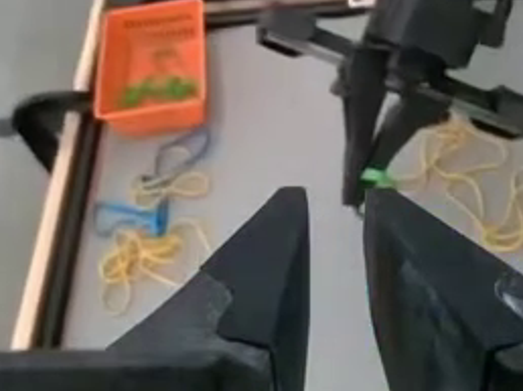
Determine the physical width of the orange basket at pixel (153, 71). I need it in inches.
4.6 inches

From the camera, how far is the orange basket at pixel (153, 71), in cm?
75.2 centimetres

